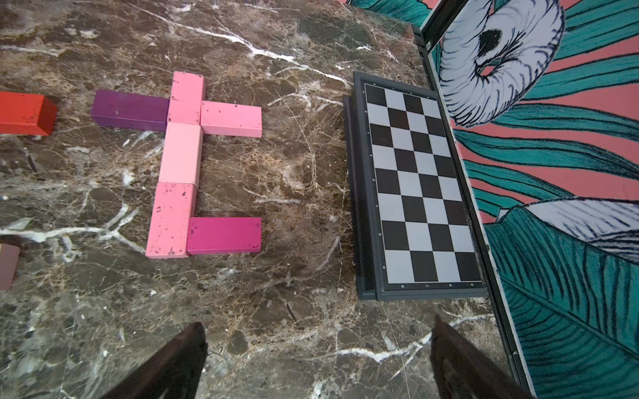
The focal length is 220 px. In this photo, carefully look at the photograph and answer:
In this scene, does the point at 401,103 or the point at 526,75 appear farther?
the point at 526,75

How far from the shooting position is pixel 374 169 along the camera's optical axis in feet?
0.789

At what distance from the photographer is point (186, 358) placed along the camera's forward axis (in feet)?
0.261

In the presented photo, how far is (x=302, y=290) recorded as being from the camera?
0.709ft

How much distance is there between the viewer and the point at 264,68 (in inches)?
11.36

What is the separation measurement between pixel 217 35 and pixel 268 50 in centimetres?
6.4

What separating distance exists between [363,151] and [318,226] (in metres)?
0.091

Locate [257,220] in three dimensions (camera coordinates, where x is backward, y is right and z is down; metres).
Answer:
(-0.209, -0.056, 0.014)

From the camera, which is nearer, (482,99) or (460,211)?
(460,211)

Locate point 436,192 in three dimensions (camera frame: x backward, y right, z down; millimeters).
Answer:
(-255, 136, -13)

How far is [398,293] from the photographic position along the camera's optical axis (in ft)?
0.668

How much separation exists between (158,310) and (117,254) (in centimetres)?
5.5

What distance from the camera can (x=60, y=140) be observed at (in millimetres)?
198

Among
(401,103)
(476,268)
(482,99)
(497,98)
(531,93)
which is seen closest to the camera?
(476,268)

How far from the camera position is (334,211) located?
25.3 cm

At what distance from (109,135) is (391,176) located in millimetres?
281

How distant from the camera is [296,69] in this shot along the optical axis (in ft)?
0.996

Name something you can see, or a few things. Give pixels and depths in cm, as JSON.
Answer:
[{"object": "black-and-white checkered board", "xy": [415, 187], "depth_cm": 24.9}]
